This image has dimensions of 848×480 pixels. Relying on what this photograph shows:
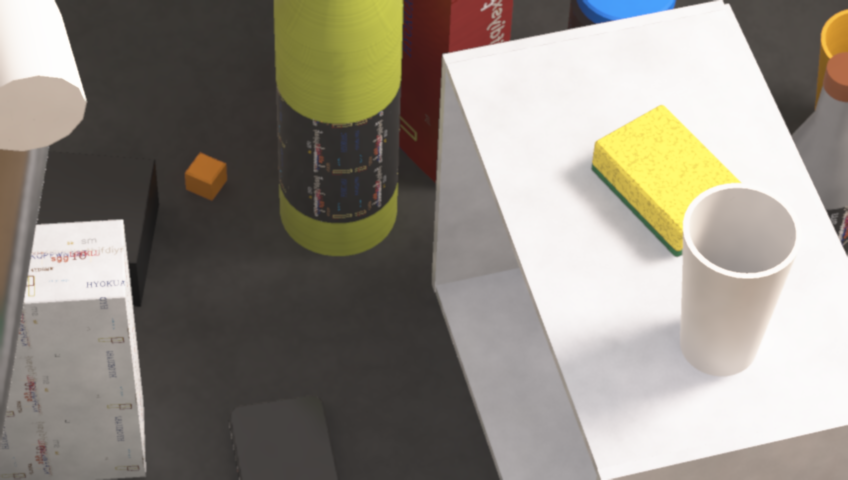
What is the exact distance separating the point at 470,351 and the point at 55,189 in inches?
12.76

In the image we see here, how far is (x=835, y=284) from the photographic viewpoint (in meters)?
1.59

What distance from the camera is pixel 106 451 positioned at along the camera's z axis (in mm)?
1765

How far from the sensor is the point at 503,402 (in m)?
1.83

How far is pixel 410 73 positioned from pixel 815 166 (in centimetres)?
31.1

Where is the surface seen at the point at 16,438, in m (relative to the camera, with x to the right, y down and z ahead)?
(-0.275, 0.134, 1.741)

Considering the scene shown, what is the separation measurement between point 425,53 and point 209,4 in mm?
272

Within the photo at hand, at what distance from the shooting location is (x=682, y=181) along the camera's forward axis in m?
1.60

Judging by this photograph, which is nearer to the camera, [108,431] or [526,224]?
[526,224]

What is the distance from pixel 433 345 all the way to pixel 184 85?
310 millimetres

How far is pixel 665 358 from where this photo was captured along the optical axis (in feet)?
5.11

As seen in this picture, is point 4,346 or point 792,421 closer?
point 4,346

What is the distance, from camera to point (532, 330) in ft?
6.13

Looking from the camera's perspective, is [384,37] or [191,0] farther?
[191,0]

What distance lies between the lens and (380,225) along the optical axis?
1.91 meters

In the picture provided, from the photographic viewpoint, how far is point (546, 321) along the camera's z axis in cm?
157.0

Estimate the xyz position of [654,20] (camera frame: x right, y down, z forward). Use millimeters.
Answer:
(154, -146, 1719)
